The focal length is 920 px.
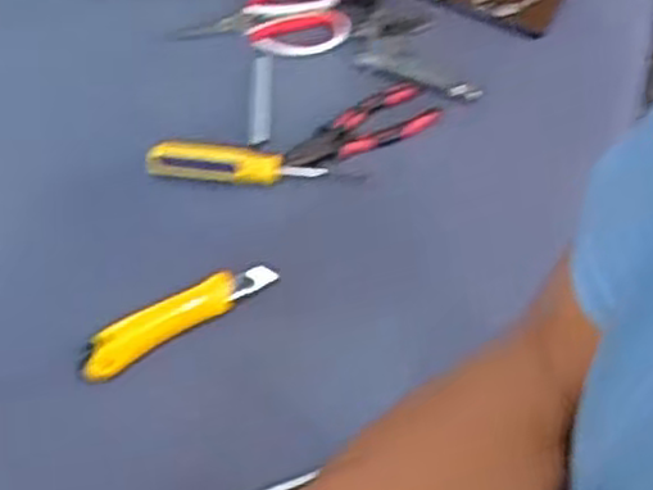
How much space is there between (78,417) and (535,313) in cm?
46.2

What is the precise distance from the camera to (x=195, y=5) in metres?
0.946

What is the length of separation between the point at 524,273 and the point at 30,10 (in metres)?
0.569

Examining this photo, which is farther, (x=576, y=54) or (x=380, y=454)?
(x=576, y=54)

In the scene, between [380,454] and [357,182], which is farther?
[357,182]

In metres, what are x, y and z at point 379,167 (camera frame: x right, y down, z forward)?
(0.048, -0.070, 0.833)

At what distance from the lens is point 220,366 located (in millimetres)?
783

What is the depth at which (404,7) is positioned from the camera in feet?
3.039

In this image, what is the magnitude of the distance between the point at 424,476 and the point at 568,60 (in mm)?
604

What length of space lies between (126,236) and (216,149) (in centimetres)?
11.2

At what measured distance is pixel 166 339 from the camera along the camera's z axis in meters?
0.776

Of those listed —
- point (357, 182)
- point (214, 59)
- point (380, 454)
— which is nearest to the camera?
point (380, 454)

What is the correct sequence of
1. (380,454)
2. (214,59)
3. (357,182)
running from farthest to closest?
1. (214,59)
2. (357,182)
3. (380,454)

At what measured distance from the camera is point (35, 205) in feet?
2.770

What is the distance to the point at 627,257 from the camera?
34.4cm

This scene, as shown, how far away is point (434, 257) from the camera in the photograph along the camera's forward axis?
81.7 cm

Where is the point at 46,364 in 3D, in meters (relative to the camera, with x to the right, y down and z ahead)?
(-0.235, 0.101, 0.783)

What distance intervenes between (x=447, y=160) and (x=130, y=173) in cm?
29.4

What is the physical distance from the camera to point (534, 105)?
2.821 feet

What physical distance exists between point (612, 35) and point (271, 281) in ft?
1.388

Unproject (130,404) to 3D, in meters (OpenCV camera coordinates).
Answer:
(-0.162, 0.132, 0.769)

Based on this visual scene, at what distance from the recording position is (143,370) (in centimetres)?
76.8

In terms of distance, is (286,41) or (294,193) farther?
(286,41)
